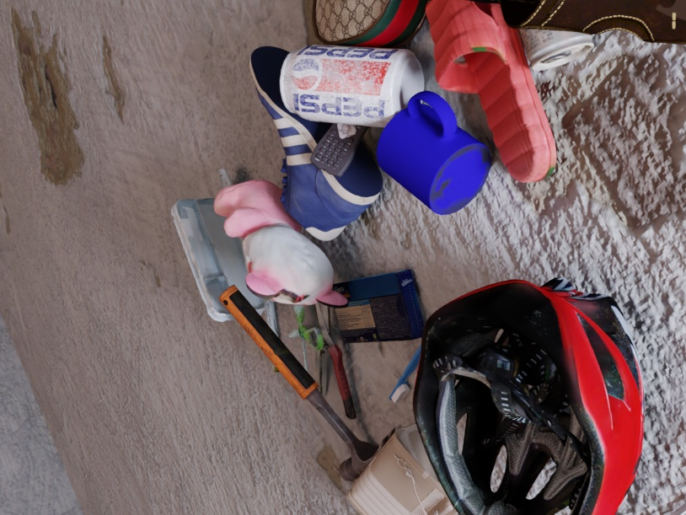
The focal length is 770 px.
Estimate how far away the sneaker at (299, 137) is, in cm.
94.2
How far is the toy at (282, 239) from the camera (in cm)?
97.7
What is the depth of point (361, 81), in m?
0.767
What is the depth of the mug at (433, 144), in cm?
75.7
